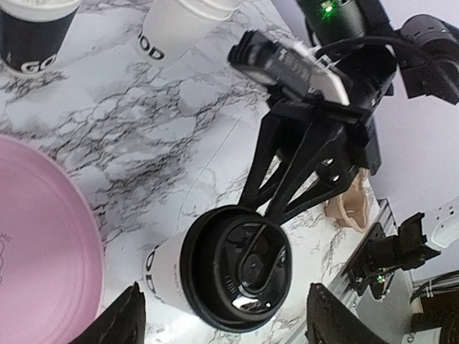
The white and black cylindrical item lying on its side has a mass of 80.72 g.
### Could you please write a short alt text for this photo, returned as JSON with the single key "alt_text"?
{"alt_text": "A black robotic gripper over a marble-patterned surface with a pink round object and white and black cup-like items"}

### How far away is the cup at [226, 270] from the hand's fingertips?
Around 6.3 centimetres.

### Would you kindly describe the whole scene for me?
A black mechanical gripper with some green parts reaches over a white surface with grey marble-like veins. A white and black cylindrical item lies on its side near the gripper, with a pink round object to the left and other cup-like items toward the top.

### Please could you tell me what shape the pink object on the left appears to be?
The pink object appears to be round.

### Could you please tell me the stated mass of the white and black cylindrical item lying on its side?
Its stated mass is 80.72 g.

